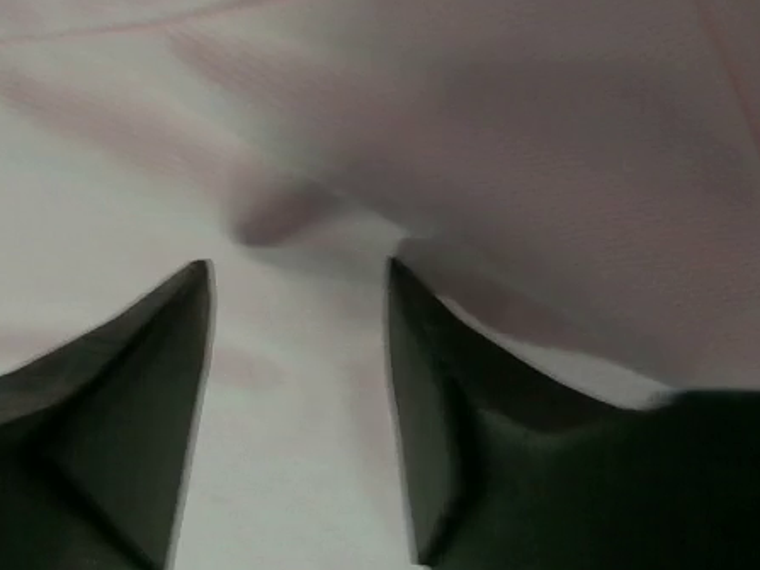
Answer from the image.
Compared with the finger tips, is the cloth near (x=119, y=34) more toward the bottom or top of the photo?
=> Top.
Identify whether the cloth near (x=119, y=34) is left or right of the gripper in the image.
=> Left.
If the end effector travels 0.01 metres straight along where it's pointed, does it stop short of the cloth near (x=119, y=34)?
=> Yes.
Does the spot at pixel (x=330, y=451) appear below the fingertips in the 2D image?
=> Yes.
